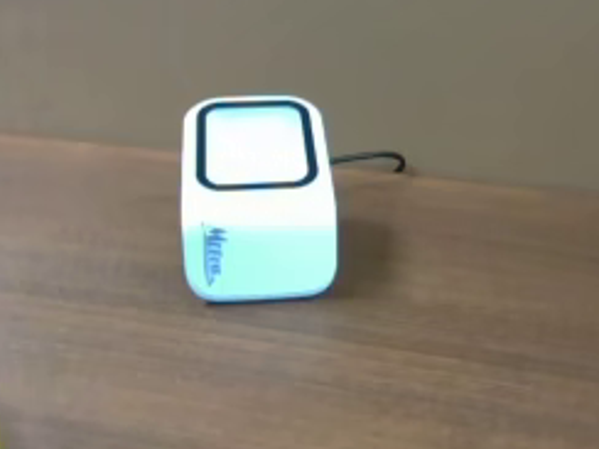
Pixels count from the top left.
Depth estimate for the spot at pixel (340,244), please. 54.7cm
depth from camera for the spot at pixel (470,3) 57.2cm
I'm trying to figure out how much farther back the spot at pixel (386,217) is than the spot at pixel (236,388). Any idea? 16.6cm
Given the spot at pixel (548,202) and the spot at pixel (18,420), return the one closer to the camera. The spot at pixel (18,420)
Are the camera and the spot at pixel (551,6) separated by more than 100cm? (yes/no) No
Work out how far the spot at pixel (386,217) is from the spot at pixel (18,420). 28.7cm
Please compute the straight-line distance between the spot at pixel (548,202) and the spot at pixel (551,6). 14.6cm
